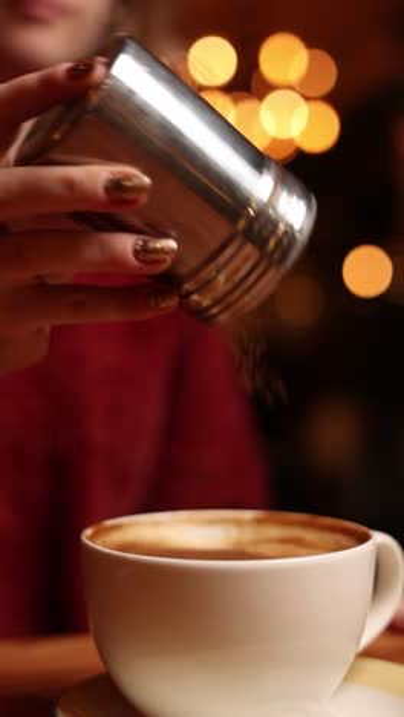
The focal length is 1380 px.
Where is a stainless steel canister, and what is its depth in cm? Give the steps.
Position in the image: (188, 181)
Edge pixels: (91, 92), (283, 273)
Size in pixels = √((283 − 91)² + (273 − 92)²) = 264 px
Real size ≈ 8.8 cm
Depth = focal length × real size ÷ size in pixels = 1380 × 8.8 ÷ 264 = 46.0 cm
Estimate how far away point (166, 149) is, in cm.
45.1
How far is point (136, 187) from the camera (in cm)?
44.3
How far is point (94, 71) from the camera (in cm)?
44.4
